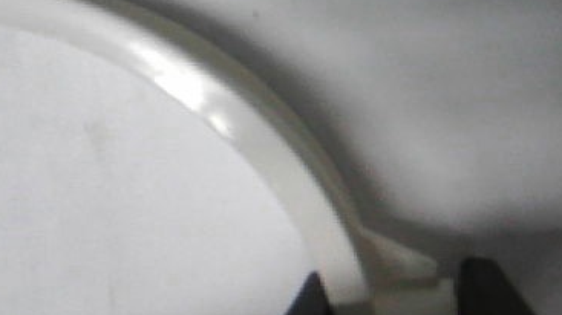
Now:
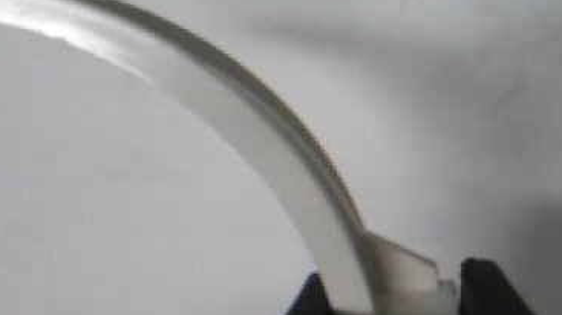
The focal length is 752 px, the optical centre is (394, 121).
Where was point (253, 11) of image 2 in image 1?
out of view
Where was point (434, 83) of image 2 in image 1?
out of view
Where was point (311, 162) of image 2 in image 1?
moved
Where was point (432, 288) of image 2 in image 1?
moved
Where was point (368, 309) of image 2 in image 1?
moved
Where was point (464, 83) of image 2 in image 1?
out of view
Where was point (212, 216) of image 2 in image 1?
out of view
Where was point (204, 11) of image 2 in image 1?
out of view
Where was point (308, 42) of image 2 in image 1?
out of view
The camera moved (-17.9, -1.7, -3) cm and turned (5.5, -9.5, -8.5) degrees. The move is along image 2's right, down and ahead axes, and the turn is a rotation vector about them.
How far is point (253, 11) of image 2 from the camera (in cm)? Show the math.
Match in image 1: out of view, so can't triangulate
Depth by eye ~ 19.0 cm
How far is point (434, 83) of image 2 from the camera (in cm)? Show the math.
Match in image 1: out of view, so can't triangulate
Depth by eye ~ 18.3 cm
